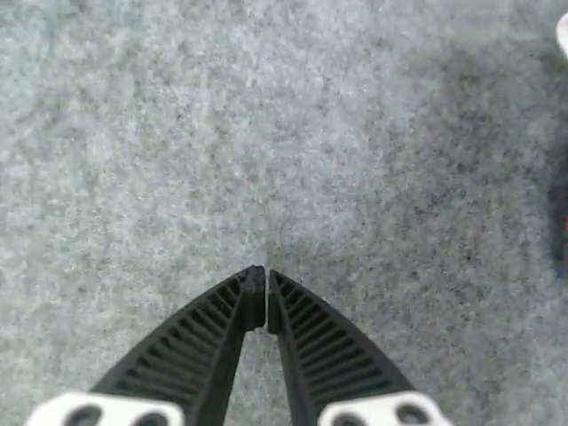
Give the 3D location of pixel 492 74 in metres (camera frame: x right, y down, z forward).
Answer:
(0.072, -0.050, 0.145)

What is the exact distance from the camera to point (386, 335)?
0.449 ft

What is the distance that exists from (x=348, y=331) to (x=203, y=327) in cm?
3.4

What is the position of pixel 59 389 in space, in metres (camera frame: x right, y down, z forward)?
(-0.077, 0.058, 0.132)

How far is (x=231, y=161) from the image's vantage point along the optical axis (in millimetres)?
140

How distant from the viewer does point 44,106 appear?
0.14m

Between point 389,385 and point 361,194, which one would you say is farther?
point 361,194

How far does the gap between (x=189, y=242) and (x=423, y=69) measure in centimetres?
10.4

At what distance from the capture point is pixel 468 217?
0.14 metres

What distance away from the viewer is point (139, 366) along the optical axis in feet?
0.27

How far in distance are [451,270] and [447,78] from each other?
6.9 cm

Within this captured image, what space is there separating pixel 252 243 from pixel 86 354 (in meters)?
0.07

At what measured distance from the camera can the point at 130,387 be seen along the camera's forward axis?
0.08m

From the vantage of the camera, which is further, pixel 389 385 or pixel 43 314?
pixel 43 314

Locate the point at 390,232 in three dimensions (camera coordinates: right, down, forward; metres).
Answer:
(0.034, 0.007, 0.140)

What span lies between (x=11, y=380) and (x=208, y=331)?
0.284 ft

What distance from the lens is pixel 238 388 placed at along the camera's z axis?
13.4cm

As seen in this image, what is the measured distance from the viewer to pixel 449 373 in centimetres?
13.6

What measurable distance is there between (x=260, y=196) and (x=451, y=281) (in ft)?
0.24

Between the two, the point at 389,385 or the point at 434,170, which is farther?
the point at 434,170

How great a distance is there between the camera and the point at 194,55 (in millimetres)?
142
